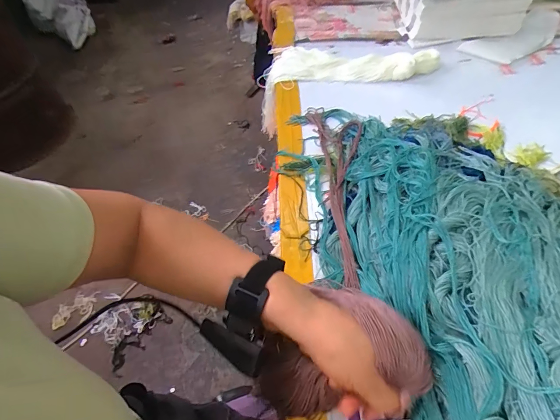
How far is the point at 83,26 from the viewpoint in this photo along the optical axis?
2.141m

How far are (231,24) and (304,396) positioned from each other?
1424 mm

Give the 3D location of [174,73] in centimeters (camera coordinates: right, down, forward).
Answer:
(-56.1, -72.6, 176.0)

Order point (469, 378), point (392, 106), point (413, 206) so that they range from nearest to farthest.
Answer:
point (469, 378)
point (413, 206)
point (392, 106)

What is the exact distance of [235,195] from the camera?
1292 millimetres

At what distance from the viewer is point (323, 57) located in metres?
0.687

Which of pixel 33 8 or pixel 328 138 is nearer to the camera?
pixel 328 138

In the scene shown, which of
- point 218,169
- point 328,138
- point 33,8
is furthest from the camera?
point 33,8

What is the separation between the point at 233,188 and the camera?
4.291ft

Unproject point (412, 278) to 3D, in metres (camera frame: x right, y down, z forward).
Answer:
(0.140, 0.072, 0.350)

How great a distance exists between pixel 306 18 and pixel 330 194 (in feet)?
1.820

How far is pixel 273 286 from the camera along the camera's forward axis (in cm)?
30.0

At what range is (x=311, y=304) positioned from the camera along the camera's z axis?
11.88 inches

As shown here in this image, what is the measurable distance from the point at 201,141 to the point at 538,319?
4.631 feet

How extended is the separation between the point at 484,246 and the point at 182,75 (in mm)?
1791

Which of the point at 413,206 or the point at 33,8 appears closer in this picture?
the point at 413,206

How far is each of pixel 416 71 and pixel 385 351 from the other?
1.933 ft

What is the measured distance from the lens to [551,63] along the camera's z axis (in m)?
0.713

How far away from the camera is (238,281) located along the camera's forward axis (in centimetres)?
30.4

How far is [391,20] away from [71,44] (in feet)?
6.671

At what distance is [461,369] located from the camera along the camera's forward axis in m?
0.300

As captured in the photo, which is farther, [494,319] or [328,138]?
[328,138]

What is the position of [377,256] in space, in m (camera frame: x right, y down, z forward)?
(0.114, 0.054, 0.387)
